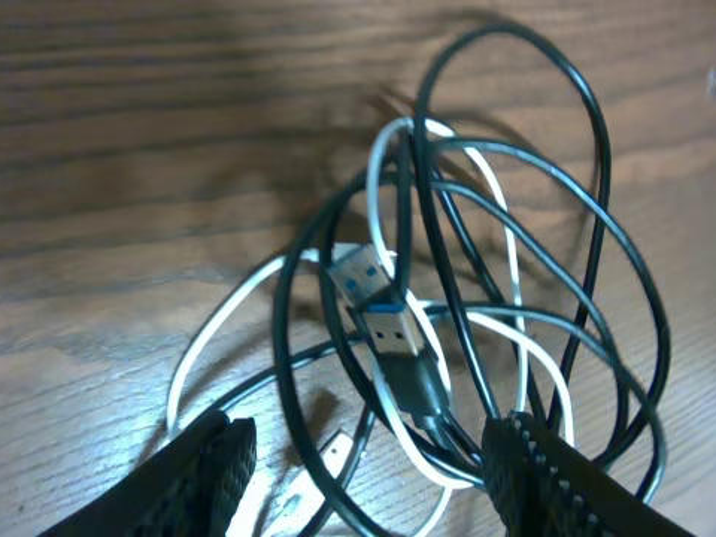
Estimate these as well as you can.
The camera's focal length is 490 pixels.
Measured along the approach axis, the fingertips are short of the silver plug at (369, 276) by 4.8 cm.
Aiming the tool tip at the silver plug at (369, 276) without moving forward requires 0.0 cm right and 1.2 cm up.
